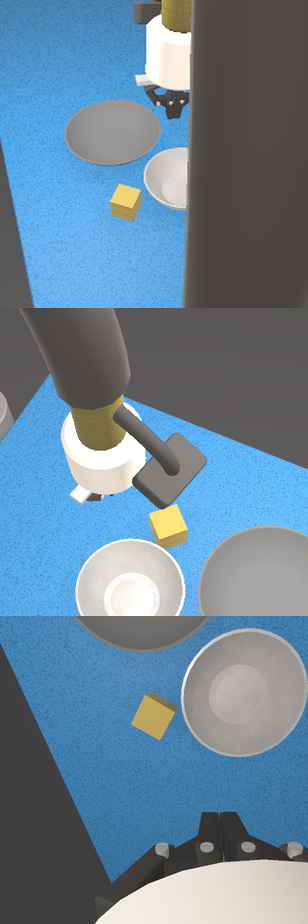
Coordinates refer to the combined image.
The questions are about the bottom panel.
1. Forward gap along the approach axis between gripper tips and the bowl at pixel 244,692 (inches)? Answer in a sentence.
Only counting the approach direction, the bowl at pixel 244,692 is forward of the fingertip plane by 7.7 inches.
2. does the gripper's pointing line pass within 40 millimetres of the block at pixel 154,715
No.
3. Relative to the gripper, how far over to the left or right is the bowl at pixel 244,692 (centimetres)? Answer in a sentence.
Centering the tool tip on the bowl at pixel 244,692 calls for a sideways translation of 4.7 centimetres right.
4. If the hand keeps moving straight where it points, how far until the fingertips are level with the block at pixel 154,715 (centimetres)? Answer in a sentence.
The axial distance from the jaws to the block at pixel 154,715 is 16.9 centimetres.
